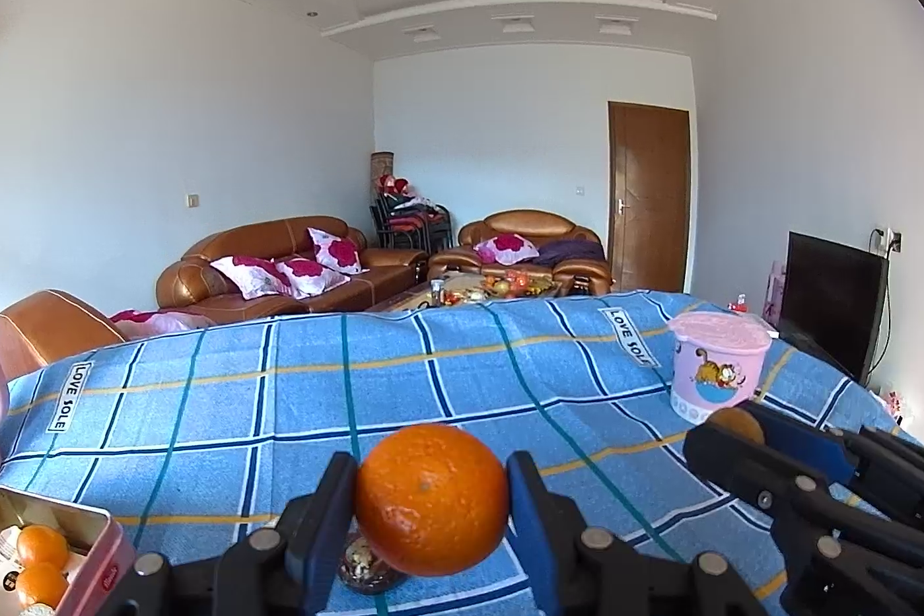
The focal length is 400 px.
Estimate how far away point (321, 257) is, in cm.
286.0
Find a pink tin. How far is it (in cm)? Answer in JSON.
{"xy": [719, 353], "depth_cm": 27.1}
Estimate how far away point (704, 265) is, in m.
3.29
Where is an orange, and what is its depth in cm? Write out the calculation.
Position in the image: (433, 487)
Edges: (355, 500), (508, 500)
Size in pixels = 508 - 355 = 153 px
Actual size ≈ 4.3 cm
Depth = focal length * actual size / size in pixels = 400 * 4.3 / 153 = 11.2 cm
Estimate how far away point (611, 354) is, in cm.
39.4
